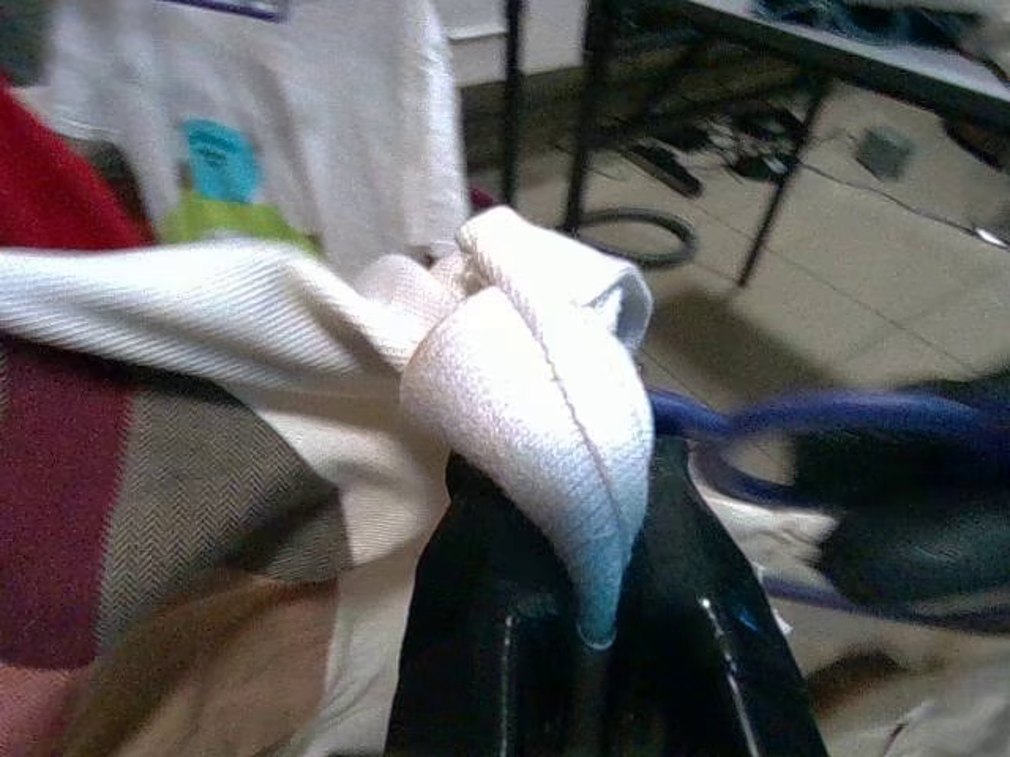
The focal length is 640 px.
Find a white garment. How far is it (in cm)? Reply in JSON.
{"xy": [335, 95], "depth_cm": 56.2}
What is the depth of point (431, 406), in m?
0.068
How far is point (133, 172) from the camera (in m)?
0.645
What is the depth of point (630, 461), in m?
0.061
